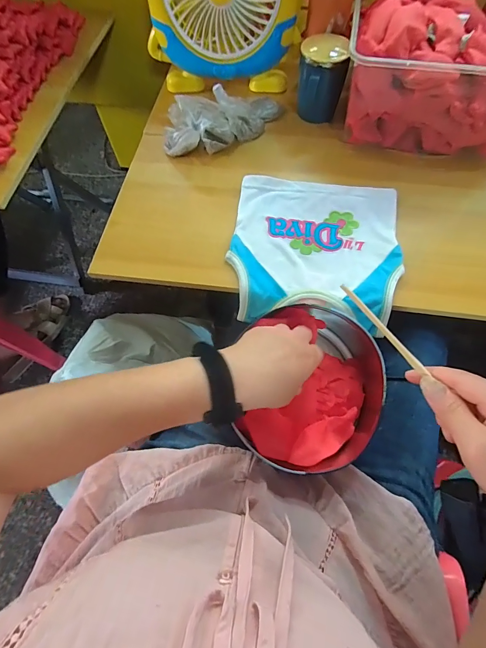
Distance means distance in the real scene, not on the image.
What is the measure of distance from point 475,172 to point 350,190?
21.2cm

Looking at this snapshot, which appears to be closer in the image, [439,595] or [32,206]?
[439,595]

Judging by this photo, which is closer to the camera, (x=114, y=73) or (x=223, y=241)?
(x=223, y=241)

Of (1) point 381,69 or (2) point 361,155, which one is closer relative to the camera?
(1) point 381,69

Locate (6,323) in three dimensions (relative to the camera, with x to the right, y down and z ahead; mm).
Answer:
(-563, -2, 797)

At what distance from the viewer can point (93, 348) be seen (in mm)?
617

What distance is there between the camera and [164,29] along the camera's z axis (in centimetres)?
55.2

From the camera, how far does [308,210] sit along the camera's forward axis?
503mm

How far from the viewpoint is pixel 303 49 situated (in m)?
0.524

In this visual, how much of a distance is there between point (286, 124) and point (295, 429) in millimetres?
511

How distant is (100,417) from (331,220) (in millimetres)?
407

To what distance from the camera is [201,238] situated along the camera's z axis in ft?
1.617

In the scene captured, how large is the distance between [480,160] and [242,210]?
391mm

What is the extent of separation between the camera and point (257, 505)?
33.1 centimetres

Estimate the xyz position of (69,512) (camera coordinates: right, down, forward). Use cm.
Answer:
(-19.8, 21.5, 38.0)

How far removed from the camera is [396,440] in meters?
0.417

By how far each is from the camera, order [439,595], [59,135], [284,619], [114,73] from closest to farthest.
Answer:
[284,619] → [439,595] → [114,73] → [59,135]

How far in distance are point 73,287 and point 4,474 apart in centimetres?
89.7

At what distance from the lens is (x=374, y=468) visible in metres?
0.405

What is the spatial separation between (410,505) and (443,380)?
175mm

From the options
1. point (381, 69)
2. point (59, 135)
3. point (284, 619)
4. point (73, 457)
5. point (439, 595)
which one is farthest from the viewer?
point (59, 135)

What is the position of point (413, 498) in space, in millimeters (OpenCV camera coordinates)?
(196, 200, 383)

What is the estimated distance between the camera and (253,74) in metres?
0.602
